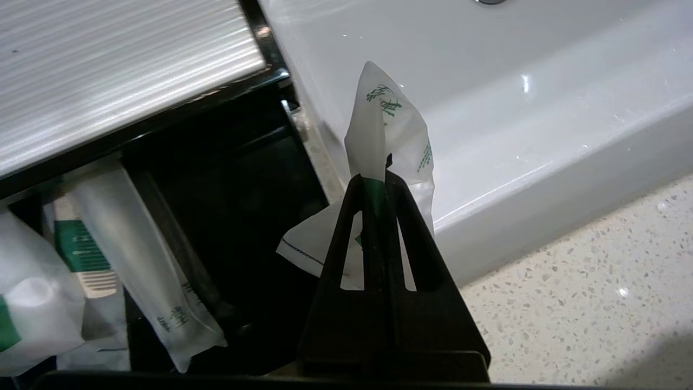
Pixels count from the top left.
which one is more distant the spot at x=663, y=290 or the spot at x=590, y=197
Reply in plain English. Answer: Out of the spot at x=663, y=290 and the spot at x=590, y=197, the one further from the camera is the spot at x=590, y=197.
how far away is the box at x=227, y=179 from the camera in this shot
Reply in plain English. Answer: The camera sees the box at x=227, y=179 at a depth of 21.0 cm.
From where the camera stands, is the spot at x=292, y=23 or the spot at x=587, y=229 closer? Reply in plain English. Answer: Weighing the spot at x=292, y=23 against the spot at x=587, y=229 for camera distance, the nearer is the spot at x=587, y=229.
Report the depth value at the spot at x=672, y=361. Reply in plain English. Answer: The image puts the spot at x=672, y=361 at a depth of 23.1 cm.
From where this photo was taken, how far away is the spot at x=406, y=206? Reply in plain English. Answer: The distance from the camera to the spot at x=406, y=206 comes out to 10.8 cm.
